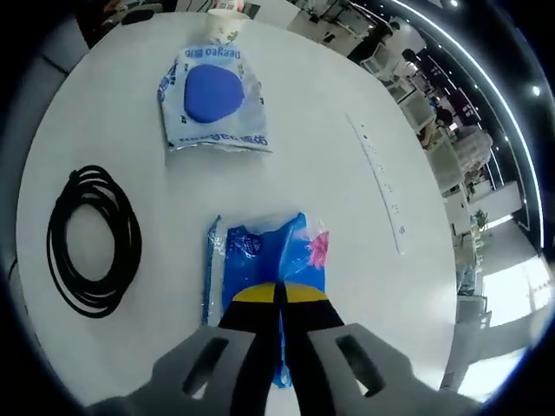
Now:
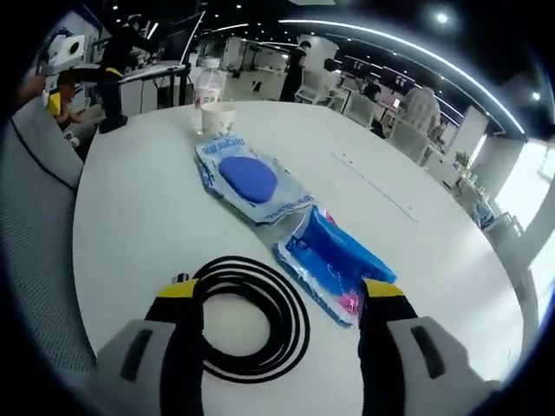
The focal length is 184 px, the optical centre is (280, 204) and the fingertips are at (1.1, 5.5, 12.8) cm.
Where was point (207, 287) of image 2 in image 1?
[84, 192]
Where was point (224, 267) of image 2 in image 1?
[95, 178]
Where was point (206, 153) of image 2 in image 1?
[188, 56]
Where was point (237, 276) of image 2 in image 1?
[101, 193]
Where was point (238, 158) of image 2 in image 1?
[217, 68]
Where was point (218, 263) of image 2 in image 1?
[90, 171]
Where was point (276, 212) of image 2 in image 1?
[197, 138]
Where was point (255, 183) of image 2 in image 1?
[211, 98]
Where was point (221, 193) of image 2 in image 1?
[163, 97]
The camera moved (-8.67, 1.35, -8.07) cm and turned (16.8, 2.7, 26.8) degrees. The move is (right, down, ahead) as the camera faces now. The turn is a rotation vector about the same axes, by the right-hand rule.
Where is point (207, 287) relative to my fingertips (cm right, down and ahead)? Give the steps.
In image 1: (84, 192)
Lens distortion: too large to triangulate
Depth ≈ 14.8 cm
Right of the camera ≈ -6.8 cm
Down from the camera ≈ 7.7 cm
From the fingertips = (right, down, depth) - fingertips = (-6.8, 7.7, 14.8) - (1.1, 5.5, 12.8) = (-7.9, 2.2, 2.0) cm
Is that point where the fingertips would close? no
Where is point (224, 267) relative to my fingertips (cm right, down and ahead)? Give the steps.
In image 1: (95, 178)
Lens distortion: too large to triangulate
Depth ≈ 16.4 cm
Right of the camera ≈ -5.4 cm
Down from the camera ≈ 6.1 cm
From the fingertips = (right, down, depth) - fingertips = (-5.4, 6.1, 16.4) - (1.1, 5.5, 12.8) = (-6.5, 0.6, 3.6) cm
Is that point where the fingertips would close? no
